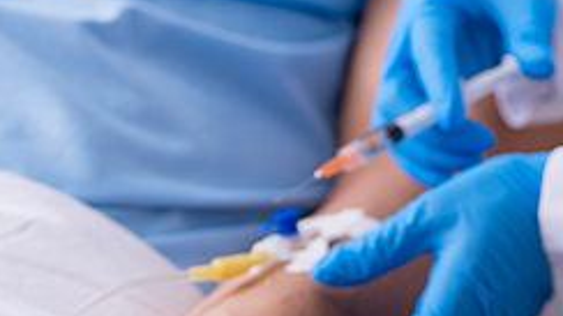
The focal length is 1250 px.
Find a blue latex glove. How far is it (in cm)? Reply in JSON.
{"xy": [448, 305], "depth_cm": 54.9}
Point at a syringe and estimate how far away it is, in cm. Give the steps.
Location: (409, 123)
Opposite edges: (284, 194), (518, 63)
Apparent size = √((518 − 284)² + (194 − 63)²) = 268 px
Physical size ≈ 13.0 cm
Depth = focal length × physical size ÷ apparent size = 1250 × 13.0 ÷ 268 = 60.6 cm
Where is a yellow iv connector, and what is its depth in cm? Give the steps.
Location: (227, 266)
Opposite edges: (190, 277), (268, 254)
Apparent size = √((268 − 190)² + (277 − 254)²) = 81 px
Physical size ≈ 3.7 cm
Depth = focal length × physical size ÷ apparent size = 1250 × 3.7 ÷ 81 = 57.1 cm
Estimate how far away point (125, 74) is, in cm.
65.2
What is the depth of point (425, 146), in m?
0.630
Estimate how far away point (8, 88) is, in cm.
63.1
